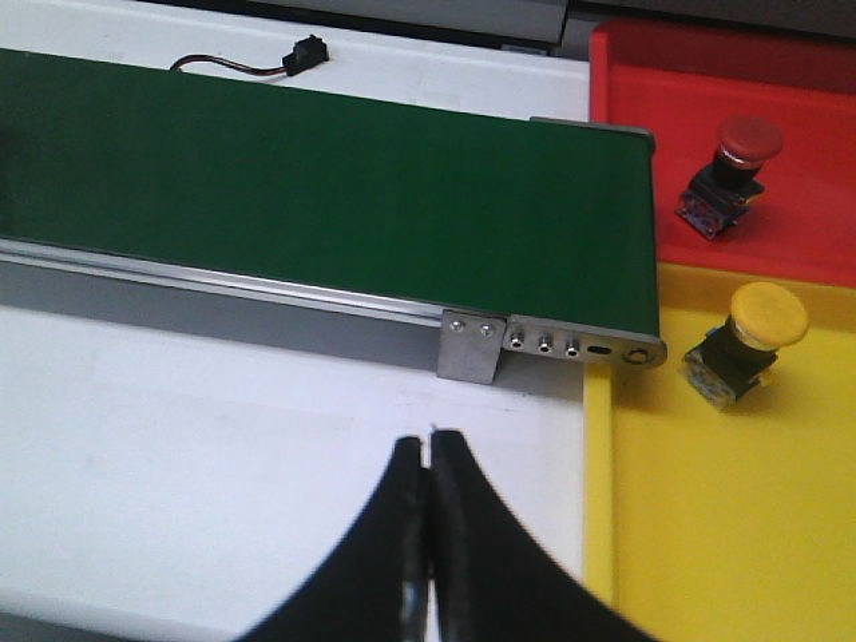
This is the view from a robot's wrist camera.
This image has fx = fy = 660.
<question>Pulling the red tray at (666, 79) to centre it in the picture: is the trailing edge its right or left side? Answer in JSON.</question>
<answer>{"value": "right"}</answer>
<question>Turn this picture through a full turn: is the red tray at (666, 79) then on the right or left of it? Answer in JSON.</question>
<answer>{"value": "right"}</answer>
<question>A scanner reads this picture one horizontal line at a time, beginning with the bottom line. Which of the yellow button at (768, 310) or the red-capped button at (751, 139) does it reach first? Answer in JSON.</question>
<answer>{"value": "the yellow button"}</answer>
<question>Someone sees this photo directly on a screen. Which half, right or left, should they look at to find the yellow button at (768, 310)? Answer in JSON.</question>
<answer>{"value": "right"}</answer>
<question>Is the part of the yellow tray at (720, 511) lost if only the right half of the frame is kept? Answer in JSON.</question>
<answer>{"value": "no"}</answer>
